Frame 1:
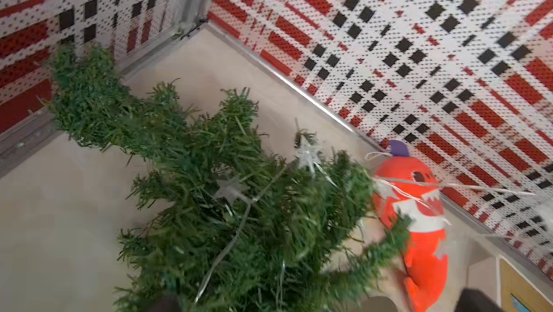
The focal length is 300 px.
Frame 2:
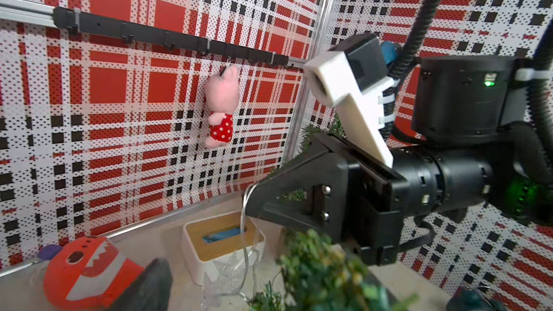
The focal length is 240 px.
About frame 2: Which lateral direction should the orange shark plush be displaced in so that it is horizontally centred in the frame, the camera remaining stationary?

right

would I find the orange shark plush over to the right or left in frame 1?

right

